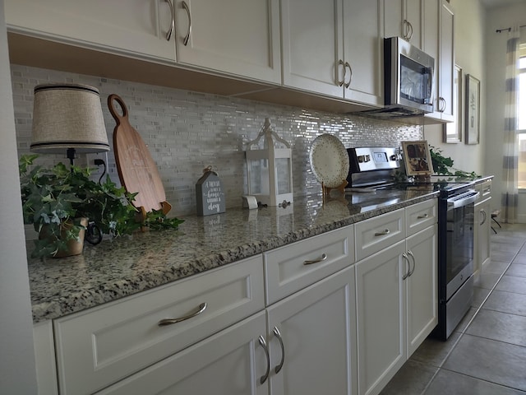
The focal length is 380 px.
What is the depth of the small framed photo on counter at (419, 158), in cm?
305.7
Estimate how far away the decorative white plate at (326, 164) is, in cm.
217.4
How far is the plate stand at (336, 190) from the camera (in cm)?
223.4
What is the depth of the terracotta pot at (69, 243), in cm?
88.2
